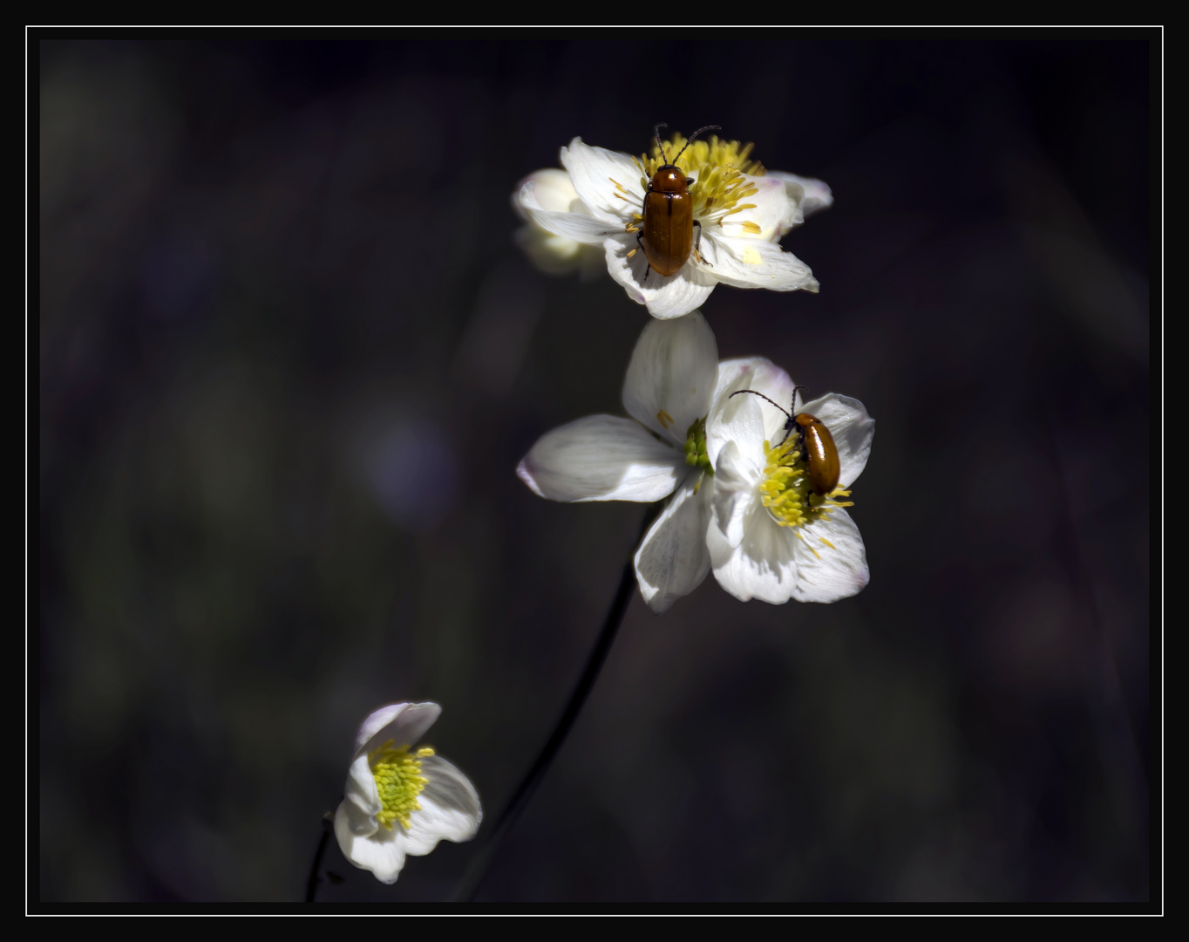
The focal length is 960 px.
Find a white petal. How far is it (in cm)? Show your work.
Location: (601, 463)
Edges: (519, 463), (686, 465)
Size in the image = √((686 - 519)² + (465 - 463)²) = 167 px
Physical size ≈ 1.3 cm
Depth = focal length · physical size / size in the image = 960 · 1.3 / 167 = 7.5 cm
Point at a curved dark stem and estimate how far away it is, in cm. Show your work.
Location: (561, 726)
Edges: (465, 900), (657, 504)
Size in the image = √((657 - 465)² + (900 - 504)²) = 440 px
Physical size ≈ 3.5 cm
Depth = focal length · physical size / size in the image = 960 · 3.5 / 440 = 7.6 cm
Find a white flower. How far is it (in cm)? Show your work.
Location: (716, 206)
Edges: (521, 199), (825, 206)
Size in the image = √((825 - 521)² + (206 - 199)²) = 304 px
Physical size ≈ 2.6 cm
Depth = focal length · physical size / size in the image = 960 · 2.6 / 304 = 8.2 cm
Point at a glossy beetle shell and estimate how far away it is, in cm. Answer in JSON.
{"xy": [667, 221], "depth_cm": 7.5}
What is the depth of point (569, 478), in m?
0.075
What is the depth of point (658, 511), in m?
0.077
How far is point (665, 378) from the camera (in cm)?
7.6
